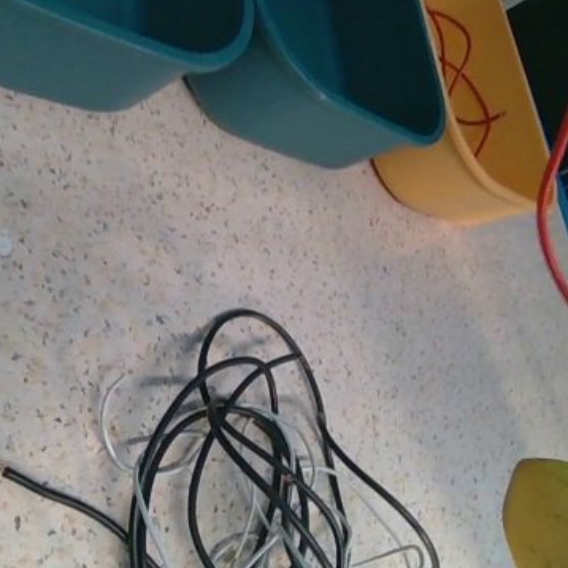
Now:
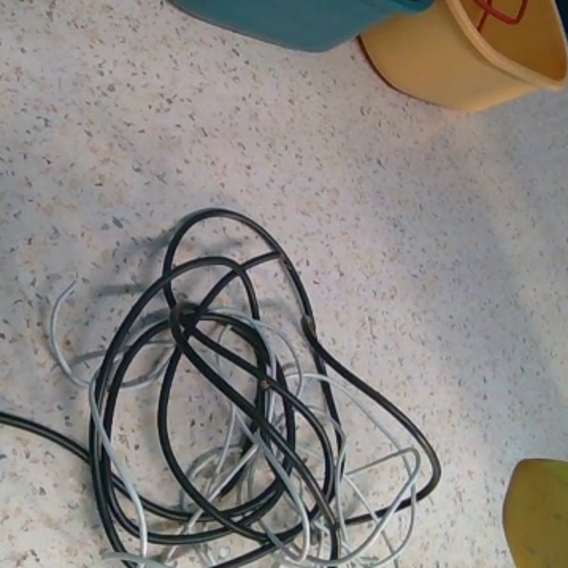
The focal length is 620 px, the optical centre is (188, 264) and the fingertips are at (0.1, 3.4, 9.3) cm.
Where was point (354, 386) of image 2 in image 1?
[360, 479]
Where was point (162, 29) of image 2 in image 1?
[204, 145]
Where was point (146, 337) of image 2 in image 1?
[182, 426]
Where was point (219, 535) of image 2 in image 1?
out of view
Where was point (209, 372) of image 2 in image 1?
[238, 459]
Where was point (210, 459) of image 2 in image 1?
[229, 544]
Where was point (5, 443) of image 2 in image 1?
[55, 520]
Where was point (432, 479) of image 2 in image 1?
out of view
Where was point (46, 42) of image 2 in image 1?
[108, 154]
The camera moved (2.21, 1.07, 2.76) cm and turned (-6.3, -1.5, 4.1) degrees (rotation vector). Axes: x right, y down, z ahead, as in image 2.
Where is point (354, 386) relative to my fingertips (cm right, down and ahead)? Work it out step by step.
In image 1: (360, 479)
Lens distortion: small
With the camera's turn undone = (360, 479) rotated by (6.3, 1.5, -4.1) degrees = (384, 394)
Parallax in x = 384 - 354 = 30 px
Pixels from centre = 384 - 188 = 196 px
Depth = (focal length · move right - pixels from centre · move ahead) / parallax = (620 · 2.21 - 196 · 2.76) / 30 = (1370.2 - 540.96) / 30 = 829.24 / 30 = 27.6 cm
Right of the camera = (x - centre x) · depth / focal length = (354 - 188) · 27.6 / 620 = 7.4 cm
Down from the camera = (y - centre y) · depth / focal length = (386 - 264) · 27.6 / 620 = 5.4 cm
From the fingertips = (right, down, depth) - fingertips = (7.4, 5.4, 27.6) - (0.1, 3.4, 9.3) = (7.3, 2.0, 18.3) cm
Between the fingers? no
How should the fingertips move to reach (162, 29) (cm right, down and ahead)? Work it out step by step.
In image 1: (204, 145)
Lens distortion: small
With the camera's turn undone = (204, 145) rotated by (6.3, 1.5, -4.1) degrees = (210, 71)
Parallax in x = 210 - 162 = 48 px
Pixels from centre = 210 - 188 = 22 px
Depth = (focal length · move right - pixels from centre · move ahead) / parallax = (620 · 2.21 - 22 · 2.76) / 48 = (1370.2 - 60.72) / 48 = 1309.48 / 48 = 27.3 cm
Right of the camera = (x - centre x) · depth / focal length = (162 - 188) · 27.3 / 620 = -1.1 cm
Down from the camera = (y - centre y) · depth / focal length = (29 - 264) · 27.3 / 620 = -10.3 cm
From the fingertips = (right, down, depth) - fingertips = (-1.1, -10.3, 27.3) - (0.1, 3.4, 9.3) = (-1.2, -13.7, 18.0) cm
Between the fingers? no
